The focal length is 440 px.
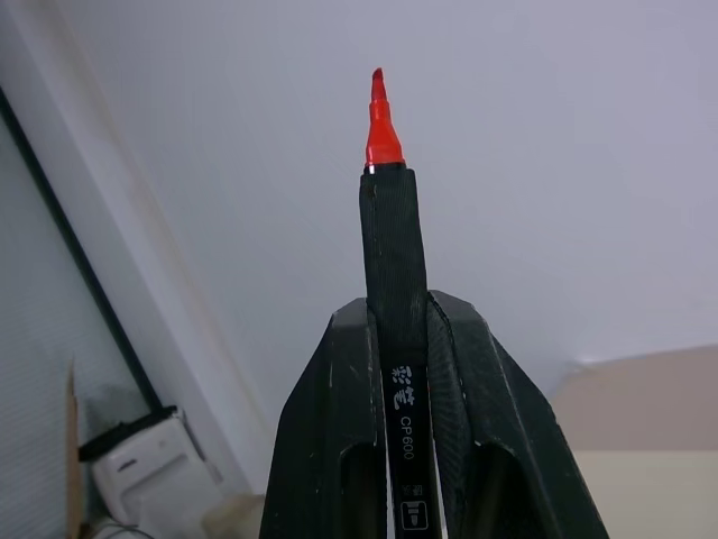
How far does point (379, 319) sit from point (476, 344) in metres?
0.023

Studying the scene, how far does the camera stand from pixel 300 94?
29.40 inches

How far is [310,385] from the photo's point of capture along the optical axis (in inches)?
2.84

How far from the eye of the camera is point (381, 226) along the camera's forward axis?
9.5cm

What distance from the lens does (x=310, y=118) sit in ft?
2.451

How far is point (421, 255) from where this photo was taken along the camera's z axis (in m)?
0.094

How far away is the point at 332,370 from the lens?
0.071m

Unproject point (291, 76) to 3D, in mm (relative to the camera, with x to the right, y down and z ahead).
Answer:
(-117, -328, 748)

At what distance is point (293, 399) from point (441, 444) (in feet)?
0.081

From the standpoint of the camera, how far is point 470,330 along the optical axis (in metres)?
0.076

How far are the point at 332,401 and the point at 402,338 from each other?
0.088ft

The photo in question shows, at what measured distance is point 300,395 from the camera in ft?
0.233

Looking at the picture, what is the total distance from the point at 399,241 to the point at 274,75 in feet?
2.526

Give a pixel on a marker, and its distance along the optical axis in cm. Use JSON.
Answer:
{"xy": [392, 230], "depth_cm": 9.5}

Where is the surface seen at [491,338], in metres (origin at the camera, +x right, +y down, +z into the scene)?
(0.022, 0.012, 0.075)
